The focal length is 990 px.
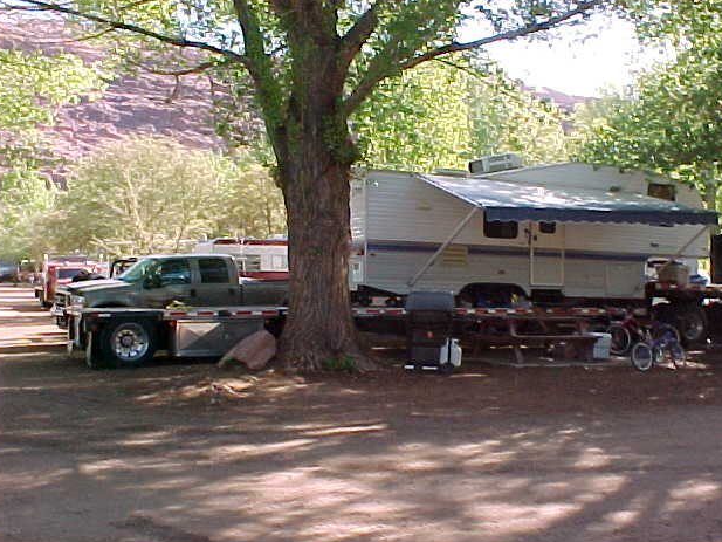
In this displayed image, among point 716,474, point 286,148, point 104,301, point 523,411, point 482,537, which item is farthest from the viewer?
point 104,301

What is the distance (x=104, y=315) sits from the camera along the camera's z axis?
14819mm

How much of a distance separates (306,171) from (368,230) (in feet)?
11.8

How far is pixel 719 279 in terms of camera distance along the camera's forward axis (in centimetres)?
2061

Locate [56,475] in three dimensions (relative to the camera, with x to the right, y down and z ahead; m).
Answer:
(-2.38, 1.60, 7.75)

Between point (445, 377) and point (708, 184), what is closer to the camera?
point (445, 377)

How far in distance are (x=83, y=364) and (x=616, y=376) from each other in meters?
8.09

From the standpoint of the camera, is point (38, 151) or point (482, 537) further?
point (38, 151)

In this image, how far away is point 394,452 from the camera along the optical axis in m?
8.82

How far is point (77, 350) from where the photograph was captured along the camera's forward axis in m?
17.1

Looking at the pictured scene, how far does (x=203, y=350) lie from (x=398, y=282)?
3810 millimetres

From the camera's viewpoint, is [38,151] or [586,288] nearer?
[586,288]

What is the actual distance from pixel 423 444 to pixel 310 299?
189 inches

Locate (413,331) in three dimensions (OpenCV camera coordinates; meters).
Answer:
(0.77, 0.89, 14.51)

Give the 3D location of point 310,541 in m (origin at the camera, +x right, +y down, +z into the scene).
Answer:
(-0.30, 1.62, 5.94)

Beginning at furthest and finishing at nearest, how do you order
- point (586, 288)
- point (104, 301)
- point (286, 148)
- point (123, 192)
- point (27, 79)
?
1. point (123, 192)
2. point (27, 79)
3. point (586, 288)
4. point (104, 301)
5. point (286, 148)

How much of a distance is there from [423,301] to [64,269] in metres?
20.0

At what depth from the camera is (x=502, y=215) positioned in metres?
15.2

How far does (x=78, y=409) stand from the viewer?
36.7 ft

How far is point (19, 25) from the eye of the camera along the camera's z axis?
797 inches

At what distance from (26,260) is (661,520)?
75.7 m

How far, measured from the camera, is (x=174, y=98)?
15112 mm

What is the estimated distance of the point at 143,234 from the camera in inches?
1707
